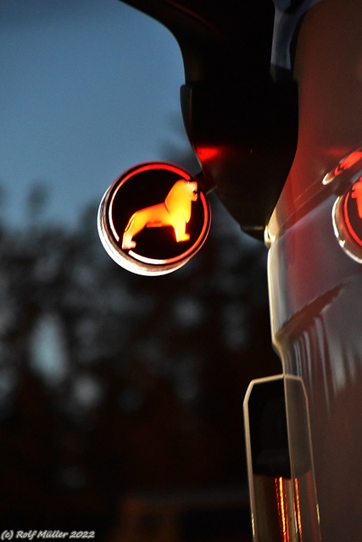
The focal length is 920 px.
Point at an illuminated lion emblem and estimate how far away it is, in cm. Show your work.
Location: (164, 213)
Opposite edges: (122, 242), (197, 192)
Apparent size = √((197 − 122)² + (242 − 192)²) = 90 px
True size ≈ 6.8 cm
Distance = focal length × true size ÷ apparent size = 920 × 6.8 ÷ 90 = 69.5 cm
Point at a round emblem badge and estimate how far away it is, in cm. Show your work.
Location: (153, 218)
Opposite edges: (116, 262), (192, 175)
Apparent size = √((192 − 116)² + (262 − 175)²) = 116 px
True size ≈ 8.8 cm
Distance = focal length × true size ÷ apparent size = 920 × 8.8 ÷ 116 = 69.8 cm
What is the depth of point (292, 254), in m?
0.716
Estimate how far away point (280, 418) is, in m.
0.691
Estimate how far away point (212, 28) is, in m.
0.753
